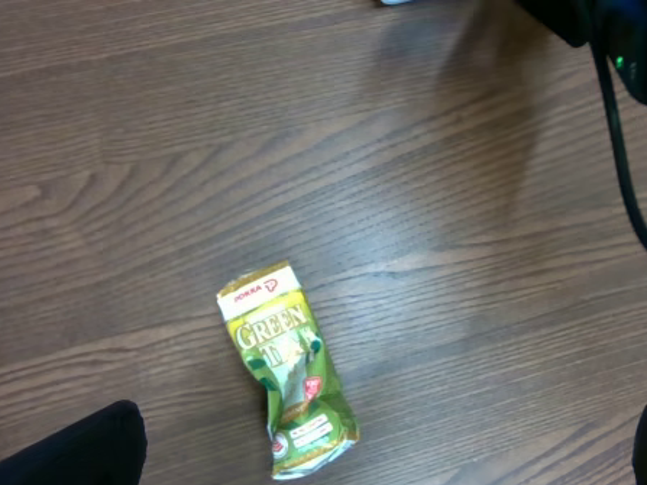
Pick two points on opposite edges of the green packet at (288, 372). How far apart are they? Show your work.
Real span ≈ 12.7 cm
Opposite edges: (255, 272), (320, 466)
Span in the image = sqrt((320 - 255)^2 + (466 - 272)^2) = 205 px
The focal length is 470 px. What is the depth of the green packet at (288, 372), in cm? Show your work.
Distance = focal length * real span / span in the image = 470 * 12.7 / 205 = 29.1 cm
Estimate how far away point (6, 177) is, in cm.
33.6
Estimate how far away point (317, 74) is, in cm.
37.8
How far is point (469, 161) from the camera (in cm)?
38.4
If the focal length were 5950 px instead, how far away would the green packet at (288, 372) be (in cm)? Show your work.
Distance = focal length * real span / span in the image = 5950 * 12.7 / 205 = 368.6 cm
